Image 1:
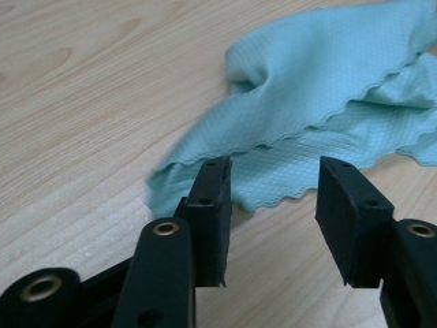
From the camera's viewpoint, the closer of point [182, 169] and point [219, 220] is point [219, 220].
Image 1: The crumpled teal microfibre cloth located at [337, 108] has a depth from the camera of 15.0 cm.
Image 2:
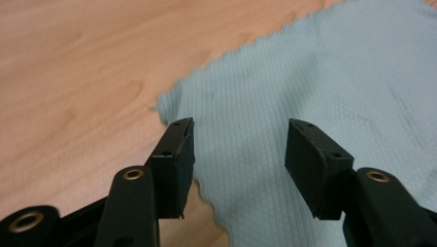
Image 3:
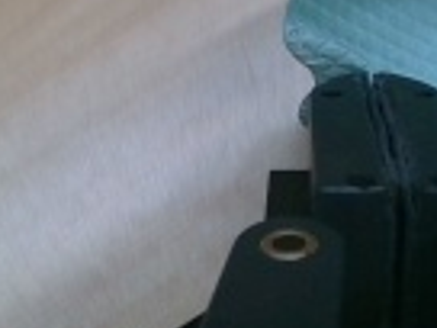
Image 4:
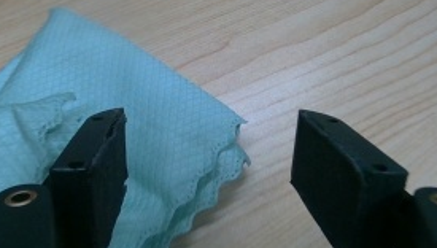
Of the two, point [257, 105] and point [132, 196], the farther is point [257, 105].
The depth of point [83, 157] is 7.0 cm.
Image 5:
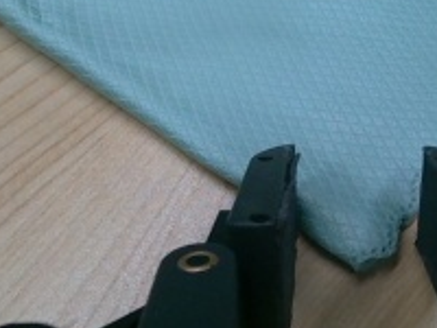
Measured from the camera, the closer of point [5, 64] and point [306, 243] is point [306, 243].
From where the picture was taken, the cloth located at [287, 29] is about 13.9 cm away.
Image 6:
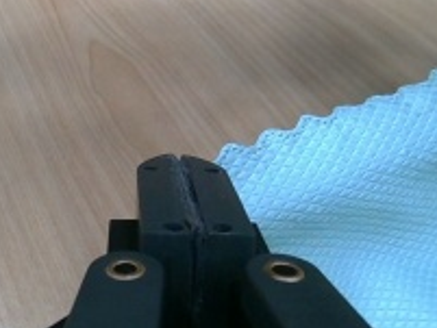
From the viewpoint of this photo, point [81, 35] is 22.4 cm away.
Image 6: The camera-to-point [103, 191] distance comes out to 17.1 cm.
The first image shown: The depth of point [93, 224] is 15.0 cm.
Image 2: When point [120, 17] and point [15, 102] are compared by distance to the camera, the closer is point [15, 102].
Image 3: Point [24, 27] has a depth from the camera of 14.2 cm.
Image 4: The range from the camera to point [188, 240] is 12.5 cm.
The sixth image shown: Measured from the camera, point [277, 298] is 7.0 cm away.
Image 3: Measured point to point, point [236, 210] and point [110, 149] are 2.6 cm apart.
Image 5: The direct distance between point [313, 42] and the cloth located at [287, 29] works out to 0.9 cm.
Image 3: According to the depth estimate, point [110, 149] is 13.2 cm from the camera.
